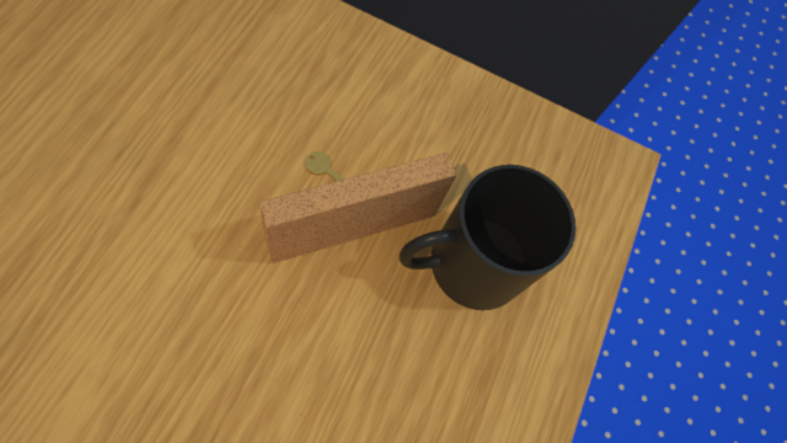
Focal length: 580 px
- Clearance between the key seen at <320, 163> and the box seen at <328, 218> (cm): 2.6 centimetres
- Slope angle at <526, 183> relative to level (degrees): 90°
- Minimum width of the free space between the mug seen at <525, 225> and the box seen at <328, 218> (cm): 1.3 centimetres
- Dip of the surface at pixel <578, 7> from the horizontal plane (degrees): 90°
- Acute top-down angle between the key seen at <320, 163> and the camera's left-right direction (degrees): 22°
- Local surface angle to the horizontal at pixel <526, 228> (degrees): 90°
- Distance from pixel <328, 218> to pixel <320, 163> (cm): 10.1 centimetres
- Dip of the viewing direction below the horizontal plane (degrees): 67°
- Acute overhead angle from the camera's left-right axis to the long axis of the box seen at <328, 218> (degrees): 20°
